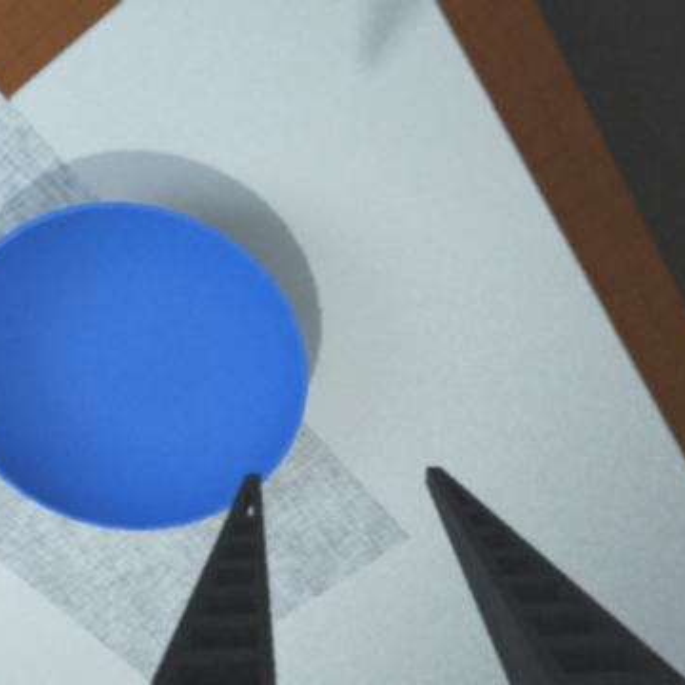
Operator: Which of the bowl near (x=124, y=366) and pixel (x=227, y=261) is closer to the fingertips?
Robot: pixel (x=227, y=261)
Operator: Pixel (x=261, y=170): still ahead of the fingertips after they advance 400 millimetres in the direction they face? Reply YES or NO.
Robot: NO
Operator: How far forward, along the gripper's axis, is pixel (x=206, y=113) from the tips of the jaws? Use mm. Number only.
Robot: 220
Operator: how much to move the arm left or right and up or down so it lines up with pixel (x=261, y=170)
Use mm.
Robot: left: 13, up: 52
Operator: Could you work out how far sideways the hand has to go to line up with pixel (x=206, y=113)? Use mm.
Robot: left: 43
